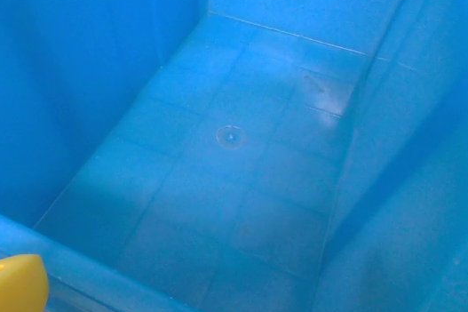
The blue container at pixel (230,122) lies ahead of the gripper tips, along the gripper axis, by 119 millimetres.
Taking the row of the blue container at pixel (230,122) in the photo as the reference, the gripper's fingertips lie below it.
